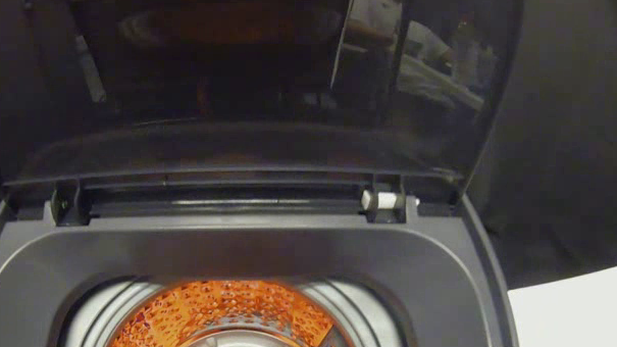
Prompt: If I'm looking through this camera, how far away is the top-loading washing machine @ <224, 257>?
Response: Approximately 8.2 inches.

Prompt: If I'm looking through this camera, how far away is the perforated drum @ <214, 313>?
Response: Approximately 8.4 inches.

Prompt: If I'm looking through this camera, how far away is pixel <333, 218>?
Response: Approximately 8.3 inches.

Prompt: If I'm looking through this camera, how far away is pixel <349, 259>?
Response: Approximately 8.9 inches.

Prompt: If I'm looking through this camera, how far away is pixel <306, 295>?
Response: Approximately 9.2 inches.

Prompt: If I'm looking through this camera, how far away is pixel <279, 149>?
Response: Approximately 7.9 inches.

